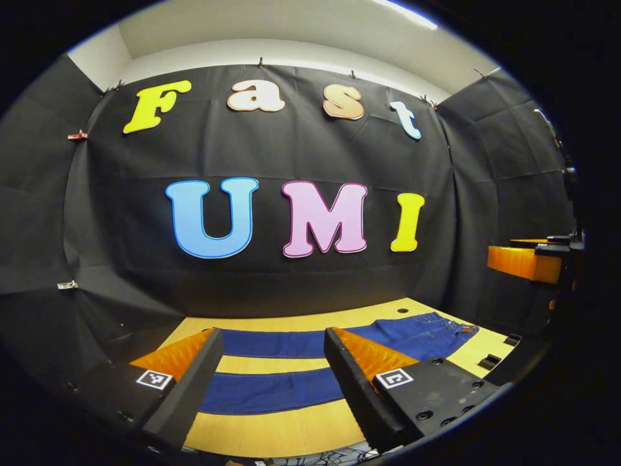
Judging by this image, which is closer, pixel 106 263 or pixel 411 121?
pixel 106 263

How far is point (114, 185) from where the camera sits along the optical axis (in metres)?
0.48

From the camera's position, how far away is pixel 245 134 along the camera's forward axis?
62.2 centimetres

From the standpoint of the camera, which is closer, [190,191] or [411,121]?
[190,191]

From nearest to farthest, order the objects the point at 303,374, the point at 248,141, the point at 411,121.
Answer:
1. the point at 303,374
2. the point at 248,141
3. the point at 411,121

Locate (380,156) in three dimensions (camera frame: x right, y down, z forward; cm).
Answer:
(31.7, -36.9, 81.2)

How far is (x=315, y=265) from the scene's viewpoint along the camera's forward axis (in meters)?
0.78

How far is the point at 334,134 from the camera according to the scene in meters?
0.74

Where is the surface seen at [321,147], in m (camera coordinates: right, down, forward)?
(0.054, -0.365, 0.727)

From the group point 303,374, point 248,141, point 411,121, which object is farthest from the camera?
point 411,121

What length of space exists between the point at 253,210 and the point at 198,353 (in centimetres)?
61.9

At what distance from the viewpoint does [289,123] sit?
2.210 feet

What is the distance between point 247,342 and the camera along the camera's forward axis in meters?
0.59

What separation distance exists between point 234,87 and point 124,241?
0.81 m

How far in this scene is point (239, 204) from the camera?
25.25 inches

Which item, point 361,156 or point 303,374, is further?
point 361,156

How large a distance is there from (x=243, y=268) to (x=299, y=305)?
0.30 m

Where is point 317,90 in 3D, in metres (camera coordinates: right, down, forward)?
(0.066, -0.695, 0.700)

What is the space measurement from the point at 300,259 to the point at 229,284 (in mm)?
287

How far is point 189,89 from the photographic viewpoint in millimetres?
515

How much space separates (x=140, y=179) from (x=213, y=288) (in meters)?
0.54

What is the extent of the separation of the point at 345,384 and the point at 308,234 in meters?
0.67

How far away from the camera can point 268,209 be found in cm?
68.0
